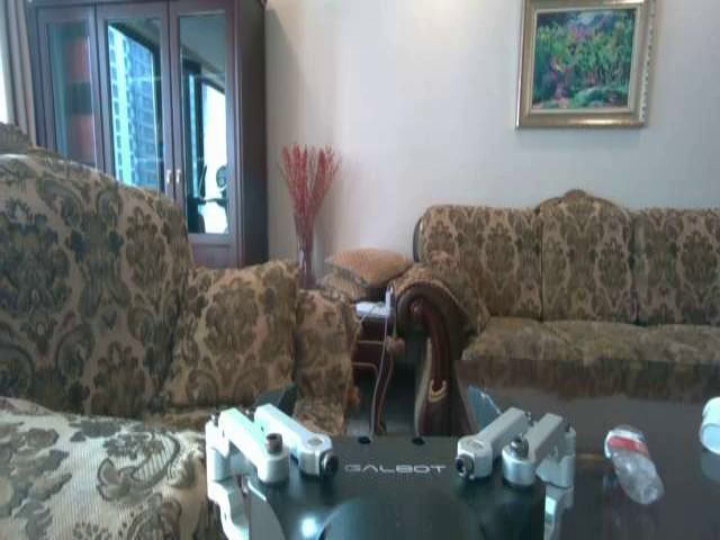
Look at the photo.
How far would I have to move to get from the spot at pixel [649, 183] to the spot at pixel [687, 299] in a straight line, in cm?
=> 66.0cm.
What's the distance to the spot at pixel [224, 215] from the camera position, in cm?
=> 248.3cm.
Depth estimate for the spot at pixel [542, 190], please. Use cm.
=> 252.2cm.
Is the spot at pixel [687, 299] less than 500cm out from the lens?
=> Yes.
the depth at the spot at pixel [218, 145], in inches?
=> 96.0in.
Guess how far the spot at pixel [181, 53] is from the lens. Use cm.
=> 239.9cm.
